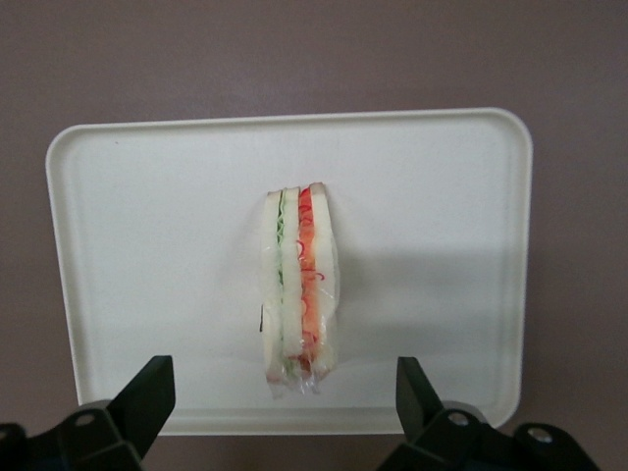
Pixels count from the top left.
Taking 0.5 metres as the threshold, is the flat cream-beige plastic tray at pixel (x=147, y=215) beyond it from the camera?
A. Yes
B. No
B
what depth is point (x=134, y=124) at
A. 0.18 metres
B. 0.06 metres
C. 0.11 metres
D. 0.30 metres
D
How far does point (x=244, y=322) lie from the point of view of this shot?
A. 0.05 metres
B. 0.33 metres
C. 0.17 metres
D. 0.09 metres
B
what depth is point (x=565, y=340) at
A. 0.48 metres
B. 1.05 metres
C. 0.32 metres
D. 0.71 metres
C
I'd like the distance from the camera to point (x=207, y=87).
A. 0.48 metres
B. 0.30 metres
B
